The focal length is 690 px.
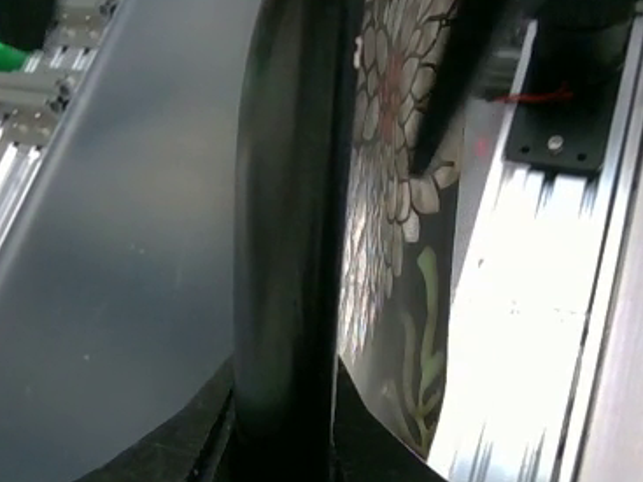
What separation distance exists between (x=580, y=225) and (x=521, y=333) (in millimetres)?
91

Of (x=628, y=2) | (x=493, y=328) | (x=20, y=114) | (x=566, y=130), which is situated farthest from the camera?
(x=20, y=114)

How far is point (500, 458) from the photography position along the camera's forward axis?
43.8 centimetres

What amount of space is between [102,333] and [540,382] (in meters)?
0.342

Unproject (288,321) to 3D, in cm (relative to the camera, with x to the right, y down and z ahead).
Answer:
(-0.4, 1.0, 8.3)

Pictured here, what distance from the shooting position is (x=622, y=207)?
491 mm

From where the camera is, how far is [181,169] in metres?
0.611

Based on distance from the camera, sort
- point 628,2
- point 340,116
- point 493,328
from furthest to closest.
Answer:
1. point 493,328
2. point 628,2
3. point 340,116

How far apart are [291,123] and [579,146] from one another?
0.475 meters

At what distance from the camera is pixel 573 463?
0.426m

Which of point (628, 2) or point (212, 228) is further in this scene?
point (212, 228)

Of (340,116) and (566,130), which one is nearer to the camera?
(340,116)

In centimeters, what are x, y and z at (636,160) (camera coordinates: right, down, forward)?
(22.8, -5.8, 50.3)

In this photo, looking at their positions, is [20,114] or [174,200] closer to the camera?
[174,200]

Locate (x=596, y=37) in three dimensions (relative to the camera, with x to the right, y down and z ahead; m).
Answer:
(0.190, -0.140, 0.485)

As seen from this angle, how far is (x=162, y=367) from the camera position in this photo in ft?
1.740

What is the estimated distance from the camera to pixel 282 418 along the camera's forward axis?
0.086 m

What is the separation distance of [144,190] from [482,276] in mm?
305

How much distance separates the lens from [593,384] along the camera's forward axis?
444 mm

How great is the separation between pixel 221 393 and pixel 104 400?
461 millimetres

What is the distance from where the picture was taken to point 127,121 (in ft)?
2.146

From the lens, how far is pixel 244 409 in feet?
0.291

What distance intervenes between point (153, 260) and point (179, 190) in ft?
0.221
